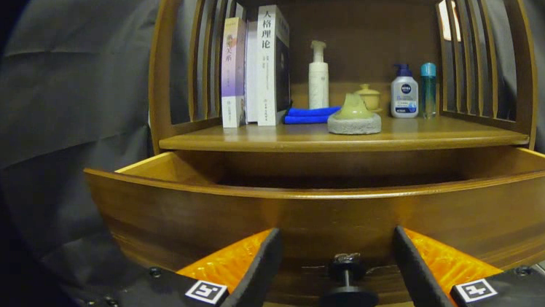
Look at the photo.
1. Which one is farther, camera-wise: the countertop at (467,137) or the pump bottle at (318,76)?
My answer is the pump bottle.
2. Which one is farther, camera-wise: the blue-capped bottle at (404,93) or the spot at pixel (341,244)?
My answer is the blue-capped bottle at (404,93).
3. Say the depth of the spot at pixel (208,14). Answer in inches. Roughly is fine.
It's about 16 inches away.
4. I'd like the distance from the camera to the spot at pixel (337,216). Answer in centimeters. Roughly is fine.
Depth: 14 centimeters.
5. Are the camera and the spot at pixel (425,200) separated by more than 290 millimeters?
no
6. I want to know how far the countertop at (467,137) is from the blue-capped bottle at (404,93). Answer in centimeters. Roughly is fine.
About 26 centimeters.
